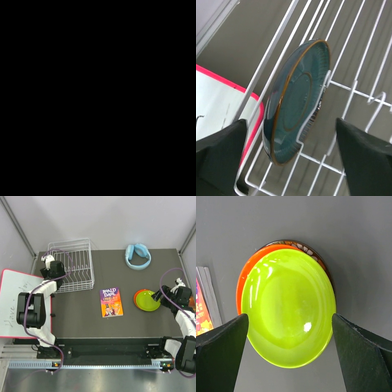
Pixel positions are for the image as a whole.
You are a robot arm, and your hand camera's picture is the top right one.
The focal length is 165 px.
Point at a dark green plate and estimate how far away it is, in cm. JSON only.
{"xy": [296, 101], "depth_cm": 17.7}
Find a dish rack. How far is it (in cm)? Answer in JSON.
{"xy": [350, 86], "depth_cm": 25.0}
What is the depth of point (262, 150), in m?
0.233
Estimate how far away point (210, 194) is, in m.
0.085
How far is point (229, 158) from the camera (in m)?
0.110
